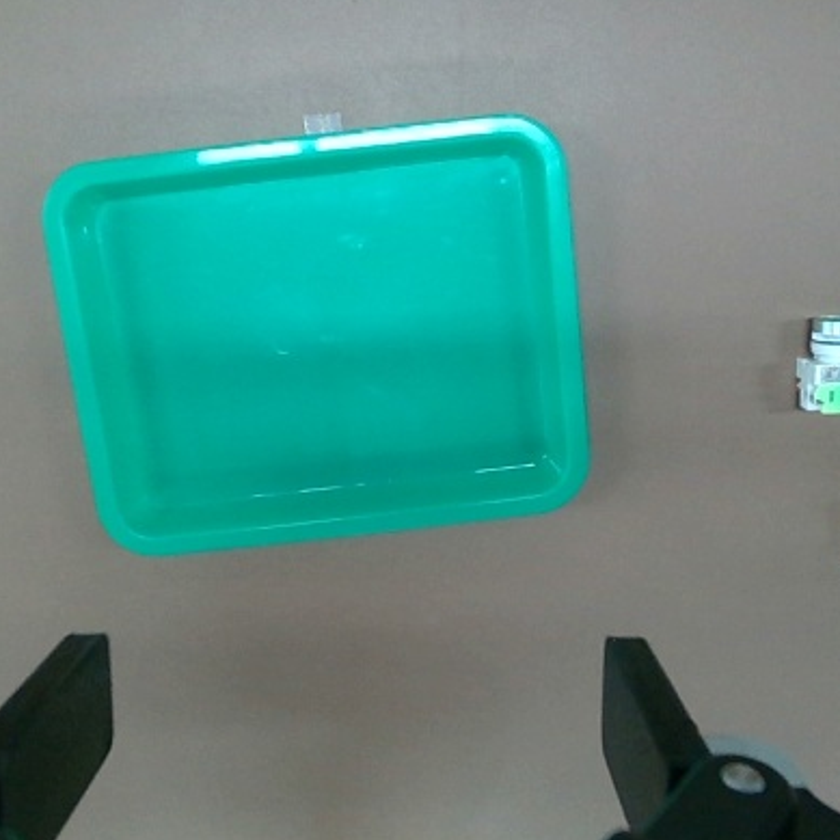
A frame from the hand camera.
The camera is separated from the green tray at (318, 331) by 57 cm.
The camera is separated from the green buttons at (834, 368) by 56 cm.
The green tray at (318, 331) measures 33 cm across.
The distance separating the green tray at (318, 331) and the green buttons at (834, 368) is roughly 35 cm.
